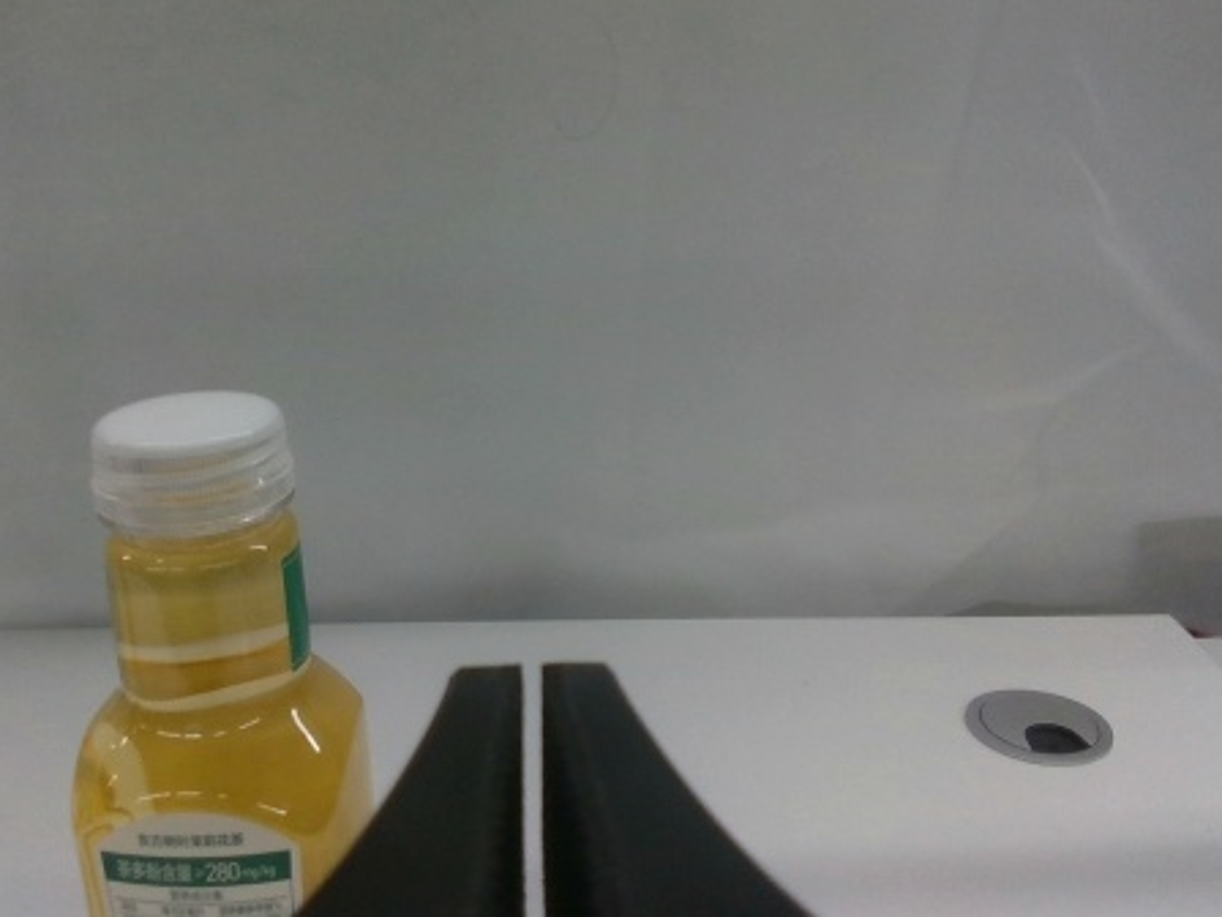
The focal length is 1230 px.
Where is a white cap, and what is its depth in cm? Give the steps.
Pixel: (195, 462)
Edge pixels: (94, 465), (293, 465)
Size in pixels = 293 − 94 = 199 px
Physical size ≈ 3.8 cm
Depth = focal length × physical size / size in pixels = 1230 × 3.8 / 199 = 23.5 cm
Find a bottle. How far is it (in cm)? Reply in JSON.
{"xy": [225, 765], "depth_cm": 24.6}
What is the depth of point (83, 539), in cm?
59.7
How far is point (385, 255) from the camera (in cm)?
54.7
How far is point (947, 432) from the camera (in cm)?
58.8
